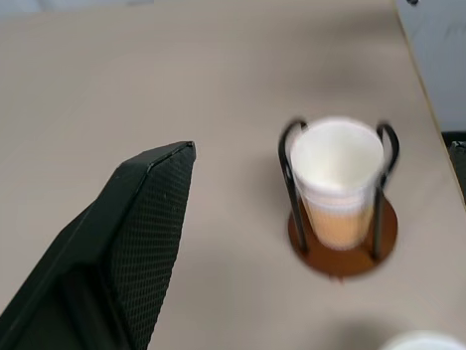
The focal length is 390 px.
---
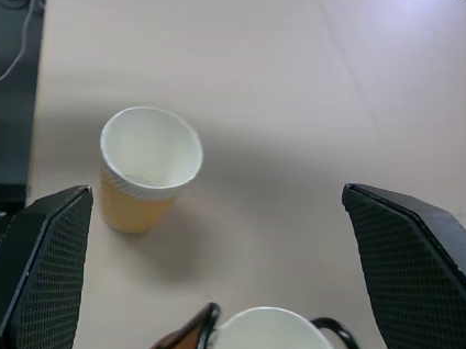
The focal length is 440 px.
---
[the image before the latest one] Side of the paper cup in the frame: right.
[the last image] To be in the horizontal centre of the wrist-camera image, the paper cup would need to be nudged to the right.
